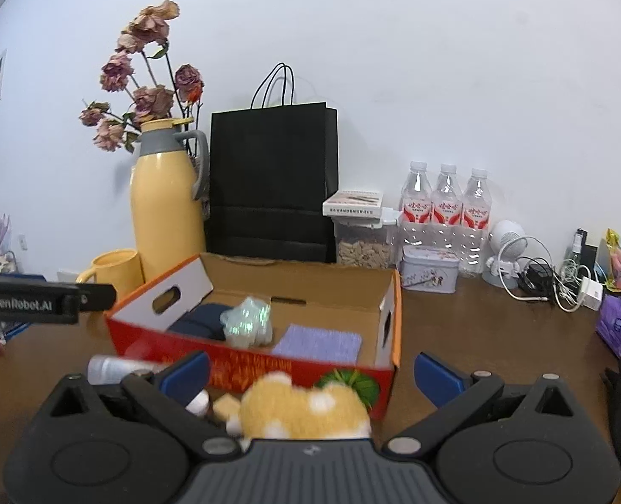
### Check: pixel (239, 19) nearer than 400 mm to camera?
no

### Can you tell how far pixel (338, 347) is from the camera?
371 mm

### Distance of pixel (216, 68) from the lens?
651 mm

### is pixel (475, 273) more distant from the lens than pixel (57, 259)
no

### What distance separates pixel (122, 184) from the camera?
828 mm

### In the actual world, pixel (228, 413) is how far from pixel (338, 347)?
161 mm

